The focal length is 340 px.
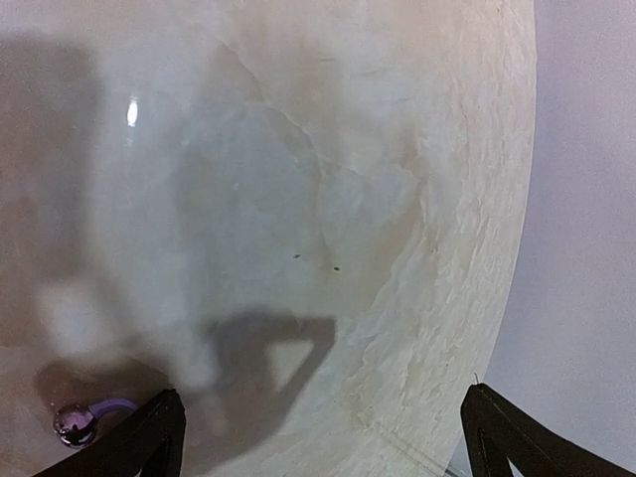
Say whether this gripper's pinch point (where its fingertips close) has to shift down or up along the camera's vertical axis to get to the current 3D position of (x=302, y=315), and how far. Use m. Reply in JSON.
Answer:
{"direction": "up", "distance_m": 0.024}

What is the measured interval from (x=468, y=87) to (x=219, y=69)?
5.37 inches

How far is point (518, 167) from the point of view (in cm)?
23.9

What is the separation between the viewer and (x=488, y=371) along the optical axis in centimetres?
41.0

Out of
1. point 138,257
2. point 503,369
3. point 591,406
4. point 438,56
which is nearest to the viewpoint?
point 138,257

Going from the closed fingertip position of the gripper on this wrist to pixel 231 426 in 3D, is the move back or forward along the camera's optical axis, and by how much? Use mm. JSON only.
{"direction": "forward", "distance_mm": 20}

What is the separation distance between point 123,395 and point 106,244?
4.7 cm

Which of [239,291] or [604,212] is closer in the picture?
[239,291]

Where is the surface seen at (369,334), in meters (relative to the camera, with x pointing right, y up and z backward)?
(0.023, -0.046, -0.154)

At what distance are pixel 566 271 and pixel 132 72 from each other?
1.295 ft

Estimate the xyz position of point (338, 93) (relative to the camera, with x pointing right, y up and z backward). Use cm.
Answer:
(0.6, 4.7, -10.3)

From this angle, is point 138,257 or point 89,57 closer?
point 89,57

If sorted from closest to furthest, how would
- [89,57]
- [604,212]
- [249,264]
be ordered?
[89,57] < [249,264] < [604,212]

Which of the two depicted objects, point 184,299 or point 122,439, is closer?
point 122,439

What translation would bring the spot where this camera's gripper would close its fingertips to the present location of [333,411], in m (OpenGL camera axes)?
(0.006, -0.035, -0.063)

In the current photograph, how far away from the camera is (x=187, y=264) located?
0.087 metres

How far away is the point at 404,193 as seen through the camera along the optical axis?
0.464 feet

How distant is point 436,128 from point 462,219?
0.065 metres

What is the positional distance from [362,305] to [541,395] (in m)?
0.388

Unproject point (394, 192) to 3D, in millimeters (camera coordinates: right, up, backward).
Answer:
(30, 19, -136)

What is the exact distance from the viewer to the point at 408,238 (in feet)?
0.504

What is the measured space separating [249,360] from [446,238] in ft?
0.408

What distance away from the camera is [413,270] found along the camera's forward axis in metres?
0.165

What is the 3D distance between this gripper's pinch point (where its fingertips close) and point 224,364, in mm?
36

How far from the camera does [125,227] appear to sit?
0.239 feet

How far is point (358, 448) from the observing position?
19.2cm

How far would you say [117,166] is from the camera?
0.068 m
